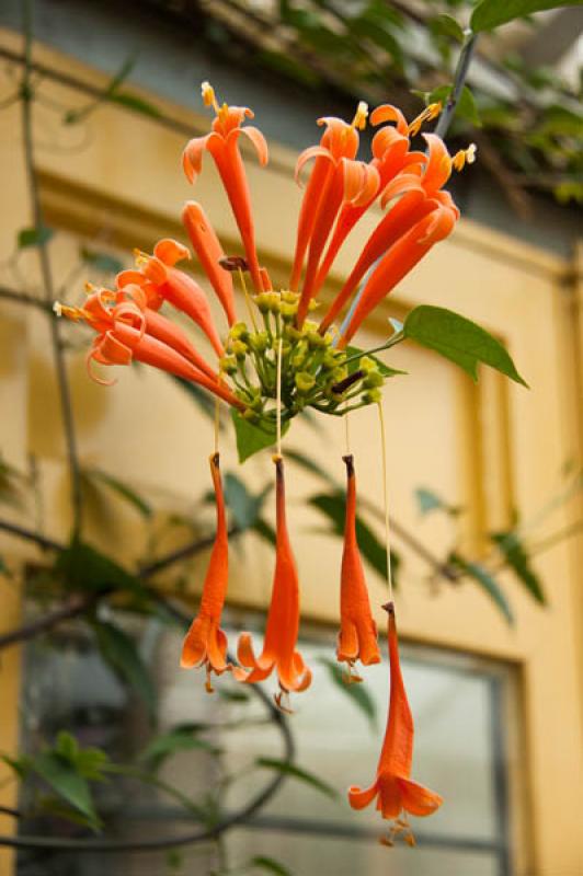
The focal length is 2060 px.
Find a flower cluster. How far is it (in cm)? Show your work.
Pixel: (293, 368)
Edge pixels: (249, 111), (353, 806)
Size in pixels = sqrt((353 - 249)**2 + (806 - 111)**2) = 703 px
Physical size ~ 19.9 cm
Distance = focal length * physical size / size in pixels = 2060 * 19.9 / 703 = 58.3 cm
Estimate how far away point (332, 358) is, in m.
0.584
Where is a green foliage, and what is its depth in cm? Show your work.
Pixel: (458, 341)
Edge pixels: (409, 314), (526, 383)
Size in pixels = sqrt((526 - 409)**2 + (383 - 314)**2) = 136 px
Physical size ~ 3.9 cm
Distance = focal length * physical size / size in pixels = 2060 * 3.9 / 136 = 59.1 cm
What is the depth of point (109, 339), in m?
0.563
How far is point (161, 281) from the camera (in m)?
0.590
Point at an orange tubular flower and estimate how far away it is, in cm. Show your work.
Pixel: (278, 614)
Edge pixels: (278, 700), (281, 459)
Size in pixels = sqrt((281 - 278)**2 + (700 - 459)**2) = 241 px
Physical size ~ 6.2 cm
Distance = focal length * physical size / size in pixels = 2060 * 6.2 / 241 = 53.0 cm
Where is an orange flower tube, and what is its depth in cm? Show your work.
Pixel: (210, 598)
Edge pixels: (206, 688), (217, 453)
Size in pixels = sqrt((217 - 206)**2 + (688 - 453)**2) = 235 px
Physical size ~ 6.2 cm
Distance = focal length * physical size / size in pixels = 2060 * 6.2 / 235 = 54.3 cm
